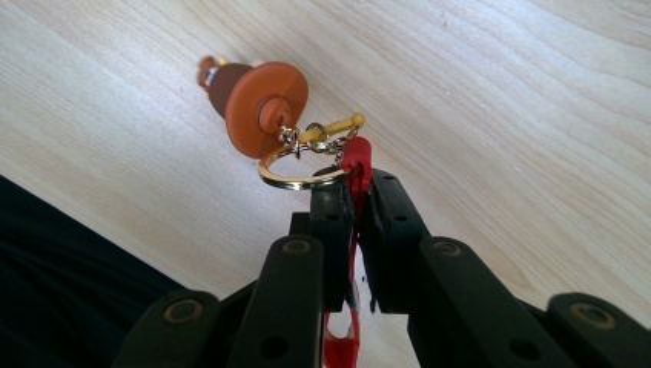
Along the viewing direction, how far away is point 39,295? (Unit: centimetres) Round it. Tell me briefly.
From the lens, point 39,295 is about 24 centimetres away.
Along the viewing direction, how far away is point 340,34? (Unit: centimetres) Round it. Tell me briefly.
From the lens, point 340,34 is about 17 centimetres away.
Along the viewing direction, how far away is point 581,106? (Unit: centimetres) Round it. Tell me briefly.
From the lens, point 581,106 is about 18 centimetres away.
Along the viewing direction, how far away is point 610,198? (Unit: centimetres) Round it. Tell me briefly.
From the lens, point 610,198 is about 19 centimetres away.
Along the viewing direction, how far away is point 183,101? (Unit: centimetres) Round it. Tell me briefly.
From the lens, point 183,101 is about 18 centimetres away.
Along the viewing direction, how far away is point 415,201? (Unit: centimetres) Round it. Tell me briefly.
From the lens, point 415,201 is about 20 centimetres away.
